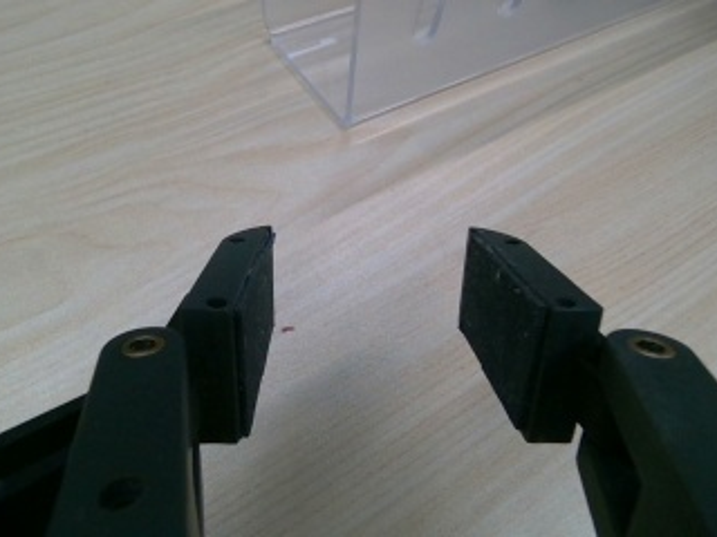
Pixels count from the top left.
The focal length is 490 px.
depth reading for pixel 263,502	11 centimetres
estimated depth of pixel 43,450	6 centimetres
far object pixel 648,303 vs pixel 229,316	Pixel 648,303
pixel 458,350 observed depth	14 centimetres
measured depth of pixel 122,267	14 centimetres
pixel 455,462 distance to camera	12 centimetres
